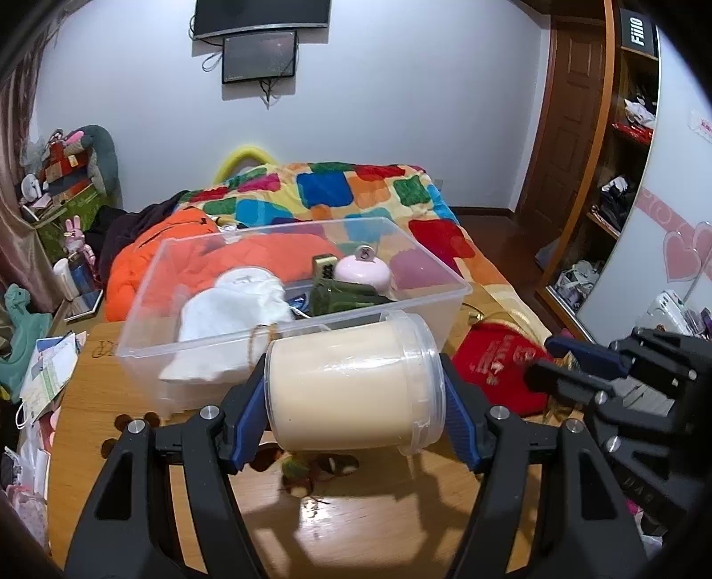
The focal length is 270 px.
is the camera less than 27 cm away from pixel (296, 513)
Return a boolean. True
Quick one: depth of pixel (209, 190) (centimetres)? 80.9
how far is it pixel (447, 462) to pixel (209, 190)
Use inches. 38.7
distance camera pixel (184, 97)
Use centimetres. 100.9
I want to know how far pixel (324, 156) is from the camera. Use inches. 60.2
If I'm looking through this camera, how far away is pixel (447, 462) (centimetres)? 15.2
